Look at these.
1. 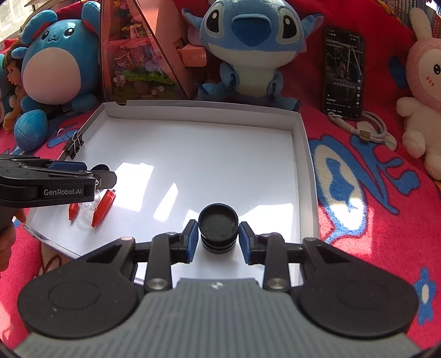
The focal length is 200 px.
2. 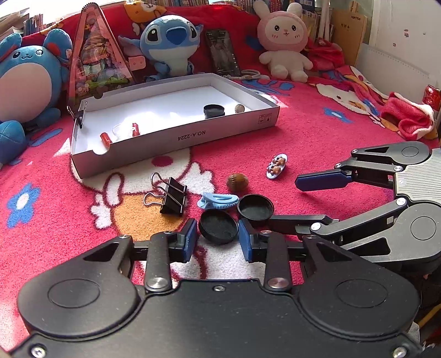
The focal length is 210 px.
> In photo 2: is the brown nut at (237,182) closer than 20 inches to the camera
yes
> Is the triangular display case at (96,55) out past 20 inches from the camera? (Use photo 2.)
no
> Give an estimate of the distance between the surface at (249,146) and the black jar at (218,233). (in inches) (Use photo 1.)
approx. 5.1 inches
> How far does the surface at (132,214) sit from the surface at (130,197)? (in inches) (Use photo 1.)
approx. 0.8 inches
